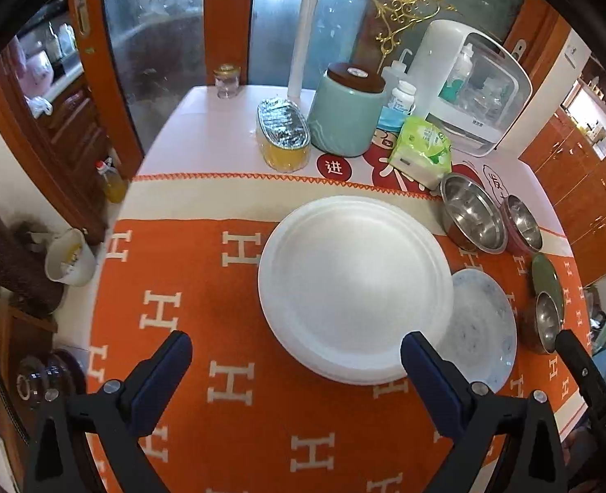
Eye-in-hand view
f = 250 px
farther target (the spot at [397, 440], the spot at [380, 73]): the spot at [380, 73]
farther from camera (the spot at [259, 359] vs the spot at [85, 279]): the spot at [85, 279]
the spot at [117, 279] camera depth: 244 mm
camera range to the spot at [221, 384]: 217 mm
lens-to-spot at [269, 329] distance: 253 mm
